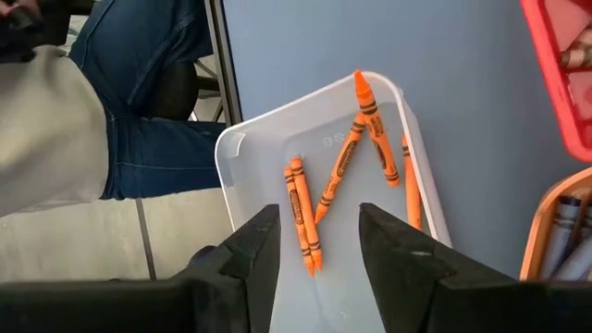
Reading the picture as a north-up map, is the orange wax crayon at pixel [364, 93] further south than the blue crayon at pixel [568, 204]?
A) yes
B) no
B
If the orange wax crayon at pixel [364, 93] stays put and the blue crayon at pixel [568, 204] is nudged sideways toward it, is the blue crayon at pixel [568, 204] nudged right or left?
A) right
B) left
B
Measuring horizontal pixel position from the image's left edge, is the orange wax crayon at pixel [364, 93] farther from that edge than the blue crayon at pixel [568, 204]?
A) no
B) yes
A
